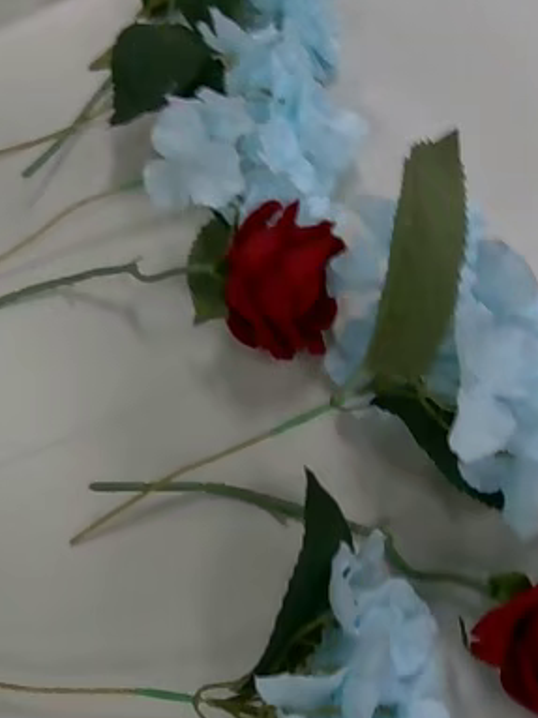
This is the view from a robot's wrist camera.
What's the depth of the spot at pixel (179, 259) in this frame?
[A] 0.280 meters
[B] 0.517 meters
B
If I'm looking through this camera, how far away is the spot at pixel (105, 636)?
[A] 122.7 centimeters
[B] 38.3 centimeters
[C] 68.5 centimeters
B
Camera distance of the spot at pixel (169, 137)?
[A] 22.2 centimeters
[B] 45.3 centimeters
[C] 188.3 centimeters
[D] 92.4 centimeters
B
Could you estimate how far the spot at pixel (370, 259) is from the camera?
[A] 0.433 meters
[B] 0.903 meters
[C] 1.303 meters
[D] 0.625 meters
A
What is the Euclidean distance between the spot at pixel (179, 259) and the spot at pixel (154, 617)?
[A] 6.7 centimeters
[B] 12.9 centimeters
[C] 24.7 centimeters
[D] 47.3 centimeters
C
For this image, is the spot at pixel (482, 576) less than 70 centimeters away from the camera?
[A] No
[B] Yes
B
